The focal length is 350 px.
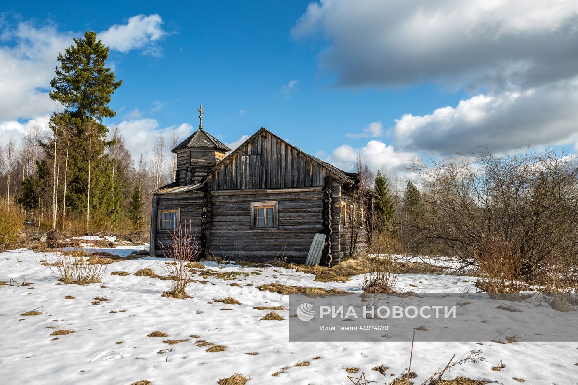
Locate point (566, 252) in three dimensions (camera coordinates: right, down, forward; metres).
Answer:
(7.83, 1.70, 9.77)

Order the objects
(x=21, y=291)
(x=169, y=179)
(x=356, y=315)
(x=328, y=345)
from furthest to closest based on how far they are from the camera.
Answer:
(x=169, y=179) → (x=21, y=291) → (x=356, y=315) → (x=328, y=345)

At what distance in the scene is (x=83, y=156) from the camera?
86.1 ft

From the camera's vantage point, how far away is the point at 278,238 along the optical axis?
1446 centimetres

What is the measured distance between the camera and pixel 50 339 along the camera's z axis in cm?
491

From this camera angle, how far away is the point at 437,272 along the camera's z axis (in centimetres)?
1257

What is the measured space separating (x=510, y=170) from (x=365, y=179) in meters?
8.04

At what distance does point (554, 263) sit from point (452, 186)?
3.52 m

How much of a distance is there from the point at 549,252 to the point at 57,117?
97.2 ft

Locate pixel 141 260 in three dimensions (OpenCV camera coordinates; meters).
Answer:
(-5.87, 2.72, 13.83)

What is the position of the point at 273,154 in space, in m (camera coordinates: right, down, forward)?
(-0.64, -1.63, 14.73)

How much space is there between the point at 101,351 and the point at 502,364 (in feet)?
16.1

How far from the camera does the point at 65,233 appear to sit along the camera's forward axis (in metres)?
20.2

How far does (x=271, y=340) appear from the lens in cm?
502

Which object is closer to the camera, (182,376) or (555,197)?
(182,376)

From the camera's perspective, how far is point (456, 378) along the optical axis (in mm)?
3703

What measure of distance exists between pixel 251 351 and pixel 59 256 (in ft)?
39.1

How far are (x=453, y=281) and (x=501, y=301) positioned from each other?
10.3 ft

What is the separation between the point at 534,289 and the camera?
8438 millimetres

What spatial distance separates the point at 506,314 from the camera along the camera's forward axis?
643 centimetres

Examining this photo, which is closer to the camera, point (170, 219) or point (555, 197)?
point (555, 197)

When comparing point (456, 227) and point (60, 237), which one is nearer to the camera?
point (456, 227)

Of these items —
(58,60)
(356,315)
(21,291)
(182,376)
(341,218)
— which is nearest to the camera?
(182,376)
